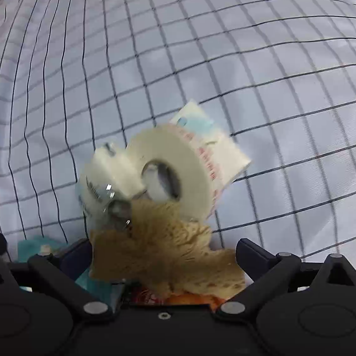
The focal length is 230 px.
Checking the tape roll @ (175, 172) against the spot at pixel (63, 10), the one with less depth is the tape roll @ (175, 172).
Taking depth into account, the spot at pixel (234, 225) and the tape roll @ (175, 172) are 0.07 m apart.
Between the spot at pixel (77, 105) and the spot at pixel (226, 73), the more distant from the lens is the spot at pixel (77, 105).
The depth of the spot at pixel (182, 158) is 0.17 m.
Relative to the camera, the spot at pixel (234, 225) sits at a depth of 0.20 m.
